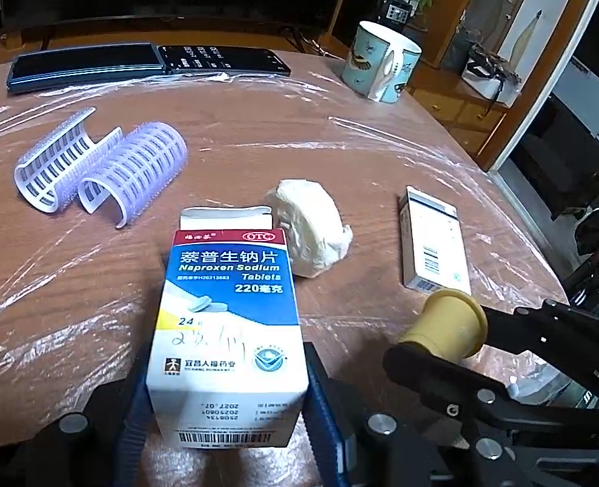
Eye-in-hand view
- Let me check the distance from pixel [24, 84] to pixel [109, 203]. Give it in centimetres.
- My estimate is 18.0 cm.
- Let me check the distance from pixel [50, 344] to pixel [349, 269]. Give it in centimetres.
- My estimate is 18.5 cm.
- Let me check the distance from pixel [442, 188] to pixel [330, 0]. Give it in centimetres.
- My estimate is 128.3 cm.
- Which of these two is further from the camera: pixel [330, 391], pixel [50, 344]?
- Pixel [50, 344] is more distant.
